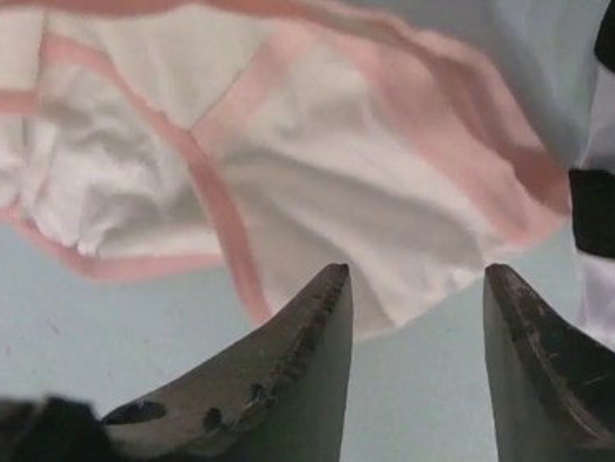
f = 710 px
I want to know how far pixel x=33, y=56 is from pixel x=441, y=109. In cm, please.
13.9 cm
What is the depth value of pixel x=33, y=56, in cm?
23.9 cm
closest to cam between pixel x=15, y=27 and pixel x=589, y=385?
pixel x=589, y=385
What's the camera's distance to pixel x=441, y=109, in cm?
17.2 cm
